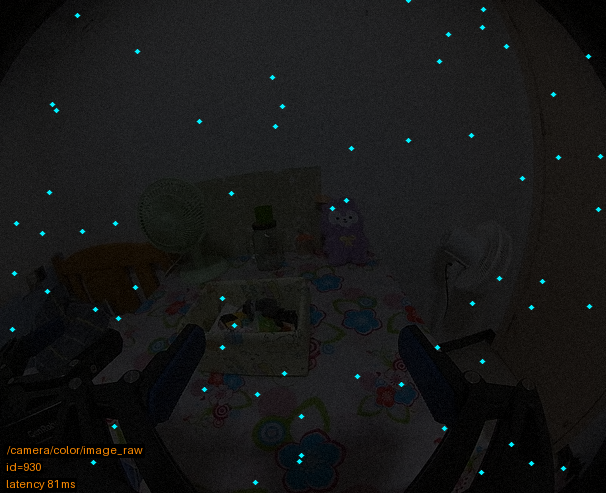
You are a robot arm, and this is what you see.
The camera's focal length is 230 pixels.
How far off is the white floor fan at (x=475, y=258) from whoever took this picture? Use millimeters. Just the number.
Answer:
624
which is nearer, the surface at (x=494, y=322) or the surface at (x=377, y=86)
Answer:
surface at (x=377, y=86)
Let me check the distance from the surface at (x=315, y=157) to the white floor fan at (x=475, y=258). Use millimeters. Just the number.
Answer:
630
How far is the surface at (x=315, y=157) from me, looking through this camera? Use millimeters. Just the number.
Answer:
694
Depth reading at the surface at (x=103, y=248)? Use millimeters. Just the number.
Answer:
753
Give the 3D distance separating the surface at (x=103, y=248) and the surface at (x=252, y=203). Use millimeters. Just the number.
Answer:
724
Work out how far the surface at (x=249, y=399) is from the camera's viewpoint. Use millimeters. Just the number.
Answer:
297
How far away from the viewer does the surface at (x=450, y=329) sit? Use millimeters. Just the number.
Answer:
1018
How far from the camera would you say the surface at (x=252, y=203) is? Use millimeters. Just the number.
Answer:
752
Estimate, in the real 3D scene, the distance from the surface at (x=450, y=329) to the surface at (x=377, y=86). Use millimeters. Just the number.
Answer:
1171
